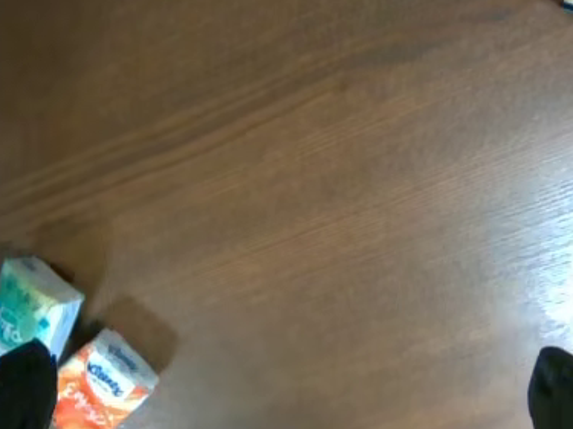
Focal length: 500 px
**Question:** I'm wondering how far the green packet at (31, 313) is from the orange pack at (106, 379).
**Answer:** 70 mm.

